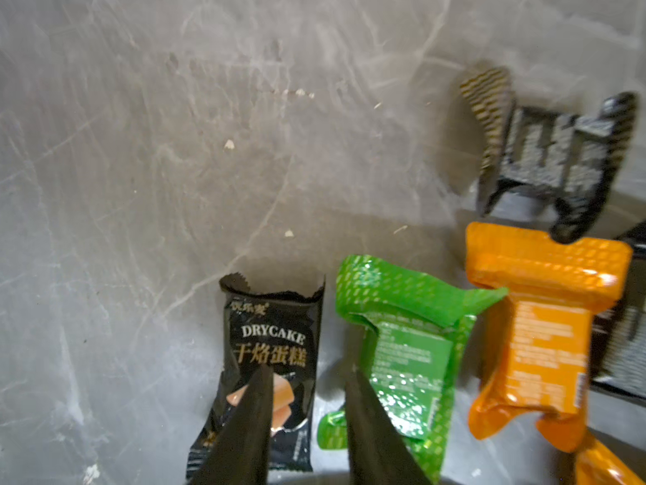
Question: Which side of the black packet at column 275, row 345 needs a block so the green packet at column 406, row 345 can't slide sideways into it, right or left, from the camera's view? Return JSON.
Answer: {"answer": "right"}

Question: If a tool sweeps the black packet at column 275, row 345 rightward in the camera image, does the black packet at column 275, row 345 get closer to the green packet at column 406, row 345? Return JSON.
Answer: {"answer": "yes"}

